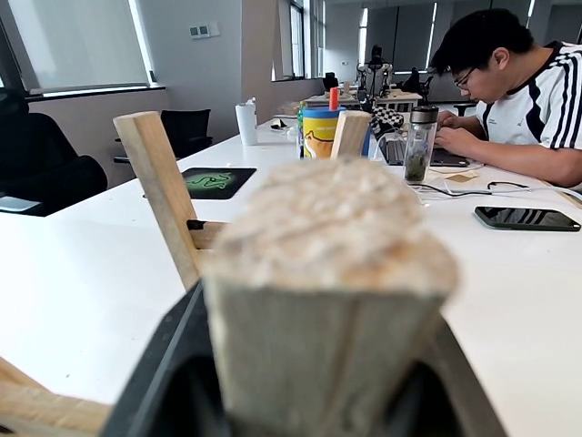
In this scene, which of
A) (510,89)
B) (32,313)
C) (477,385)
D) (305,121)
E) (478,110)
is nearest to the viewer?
(477,385)

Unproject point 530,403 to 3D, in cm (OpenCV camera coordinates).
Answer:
(20.4, 15.0, 23.6)

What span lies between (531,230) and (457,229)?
12.3 centimetres

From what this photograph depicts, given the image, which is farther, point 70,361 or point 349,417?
point 70,361

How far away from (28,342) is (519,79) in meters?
1.200

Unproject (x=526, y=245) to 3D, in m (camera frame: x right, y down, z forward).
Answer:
(0.375, 0.023, 0.447)

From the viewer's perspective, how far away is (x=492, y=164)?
80.1 cm

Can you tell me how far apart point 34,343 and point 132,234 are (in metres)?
0.260

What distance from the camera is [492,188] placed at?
66.3cm

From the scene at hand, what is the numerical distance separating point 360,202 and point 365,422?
5.2cm

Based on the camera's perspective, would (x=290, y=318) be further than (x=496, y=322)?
No

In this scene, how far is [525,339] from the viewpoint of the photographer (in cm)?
29.3

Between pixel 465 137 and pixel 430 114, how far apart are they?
1.055ft

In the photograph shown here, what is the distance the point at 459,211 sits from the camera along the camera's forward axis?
56.5cm

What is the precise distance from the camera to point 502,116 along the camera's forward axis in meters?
0.883

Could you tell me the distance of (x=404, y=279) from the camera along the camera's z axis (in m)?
0.054

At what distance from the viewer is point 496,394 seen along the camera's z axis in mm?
245

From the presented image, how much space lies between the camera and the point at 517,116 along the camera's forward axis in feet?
2.678

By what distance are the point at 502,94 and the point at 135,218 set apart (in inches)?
42.60

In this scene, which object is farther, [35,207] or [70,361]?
[35,207]

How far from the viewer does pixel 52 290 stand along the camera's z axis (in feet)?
1.298

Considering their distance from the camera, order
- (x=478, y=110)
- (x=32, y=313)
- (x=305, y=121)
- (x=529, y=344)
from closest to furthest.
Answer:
(x=529, y=344) < (x=32, y=313) < (x=305, y=121) < (x=478, y=110)

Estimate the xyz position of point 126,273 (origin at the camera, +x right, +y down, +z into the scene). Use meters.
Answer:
(-0.261, 0.065, 0.427)
